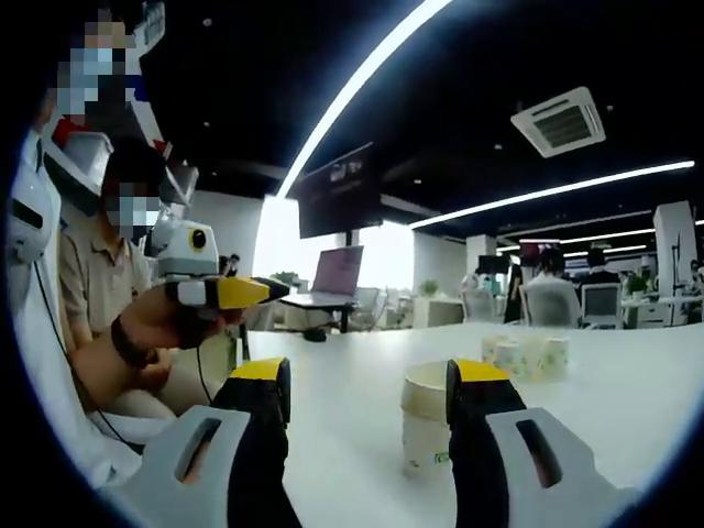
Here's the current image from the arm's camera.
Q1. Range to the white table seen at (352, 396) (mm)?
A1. 332 millimetres

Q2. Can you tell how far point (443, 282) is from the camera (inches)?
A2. 234.5 inches

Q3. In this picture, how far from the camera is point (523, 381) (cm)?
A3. 32.4 centimetres

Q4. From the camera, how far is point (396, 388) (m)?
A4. 0.371 metres

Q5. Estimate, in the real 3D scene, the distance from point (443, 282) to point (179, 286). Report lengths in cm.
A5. 625.6 centimetres

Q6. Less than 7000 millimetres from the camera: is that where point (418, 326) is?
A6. yes

